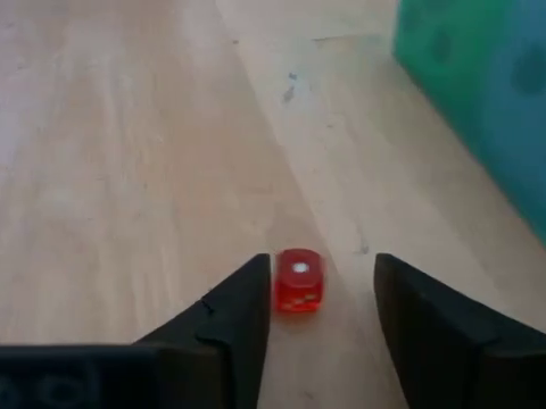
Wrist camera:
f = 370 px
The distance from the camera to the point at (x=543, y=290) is 4.5 inches.
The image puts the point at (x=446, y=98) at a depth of 6.7 inches.
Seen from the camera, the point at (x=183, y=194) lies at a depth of 5.5 inches.
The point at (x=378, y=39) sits 9.2 inches from the camera.
